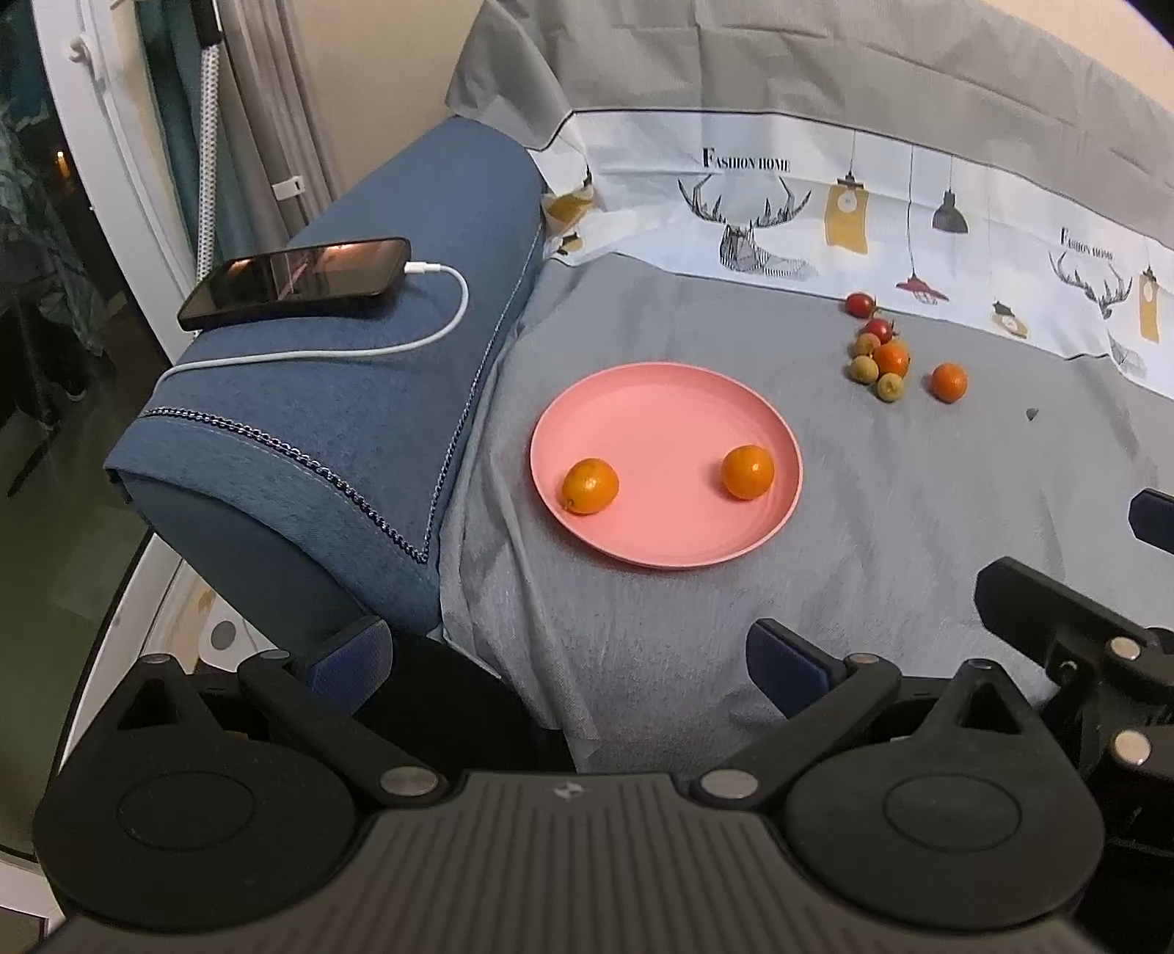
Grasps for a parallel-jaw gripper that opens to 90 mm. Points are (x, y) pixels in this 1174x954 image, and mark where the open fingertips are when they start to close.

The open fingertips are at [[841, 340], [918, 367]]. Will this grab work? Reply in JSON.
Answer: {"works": true}

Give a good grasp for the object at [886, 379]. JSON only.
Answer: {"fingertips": [[845, 349], [914, 368]]}

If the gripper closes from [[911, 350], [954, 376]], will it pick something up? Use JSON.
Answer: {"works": false, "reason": "misses"}

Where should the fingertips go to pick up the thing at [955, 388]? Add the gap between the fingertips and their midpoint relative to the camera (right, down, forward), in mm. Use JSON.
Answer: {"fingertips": [[925, 372], [969, 398]], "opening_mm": 55, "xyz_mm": [379, -107, 451]}

